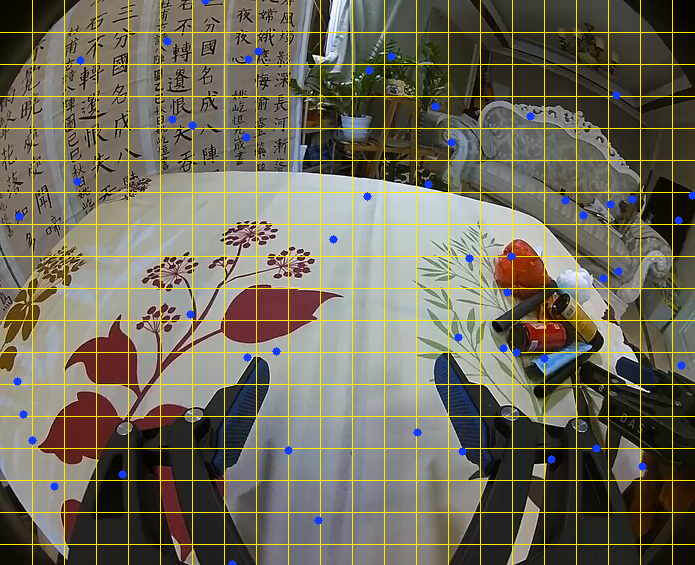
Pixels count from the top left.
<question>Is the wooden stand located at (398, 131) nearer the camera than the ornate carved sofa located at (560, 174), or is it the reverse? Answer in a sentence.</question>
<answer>The wooden stand is nearer the lens.</answer>
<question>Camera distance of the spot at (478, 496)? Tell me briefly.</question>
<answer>Estimated at 9.8 centimeters.</answer>
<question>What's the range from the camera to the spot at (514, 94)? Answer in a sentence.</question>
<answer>That's 316.1 centimeters.</answer>
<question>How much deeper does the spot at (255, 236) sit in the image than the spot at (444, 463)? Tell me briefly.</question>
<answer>13.0 centimeters behind.</answer>
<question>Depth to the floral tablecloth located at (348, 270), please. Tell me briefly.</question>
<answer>Somewhere near 22.0 centimeters.</answer>
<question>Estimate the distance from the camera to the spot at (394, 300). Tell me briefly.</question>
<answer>19.9 centimeters or so.</answer>
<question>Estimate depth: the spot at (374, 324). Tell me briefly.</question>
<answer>18.0 centimeters from the camera.</answer>
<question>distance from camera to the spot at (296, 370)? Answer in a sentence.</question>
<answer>The depth is 14.8 centimeters.</answer>
